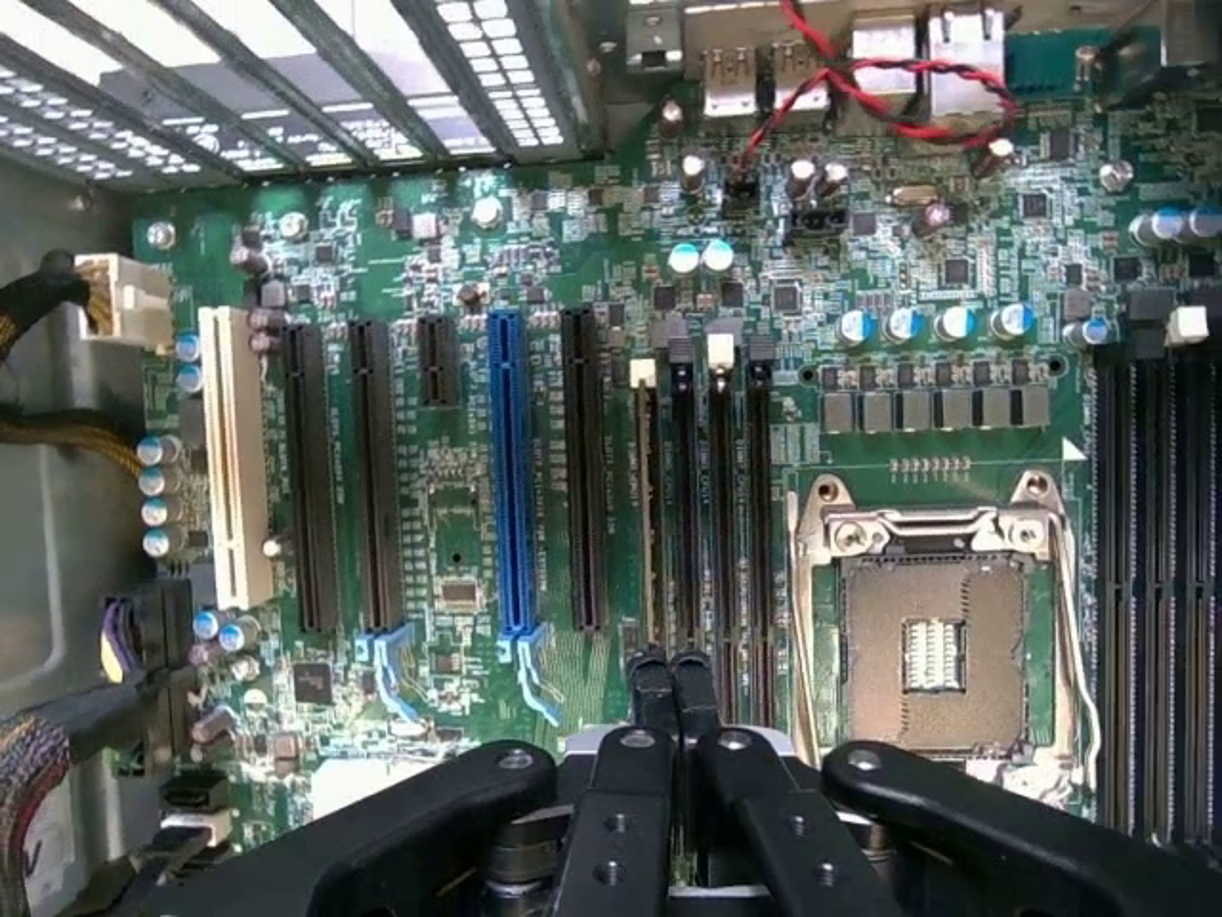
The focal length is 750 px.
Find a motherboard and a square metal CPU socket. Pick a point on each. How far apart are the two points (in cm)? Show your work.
Motherboard: pixel (503, 430), depth ≈ 20.8 cm
Square metal CPU socket: pixel (961, 597), depth ≈ 20.6 cm
Offset in the image plane ≈ 13.5 cm
Depth offset = 20.8 − 20.6 = 0.2 cm
Distance = √(offset in the image plane² + depth offset²) = √(13.5² + 0.2²) = 13.5 cm
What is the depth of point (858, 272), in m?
0.206
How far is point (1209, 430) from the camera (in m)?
0.198
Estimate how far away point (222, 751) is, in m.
0.231
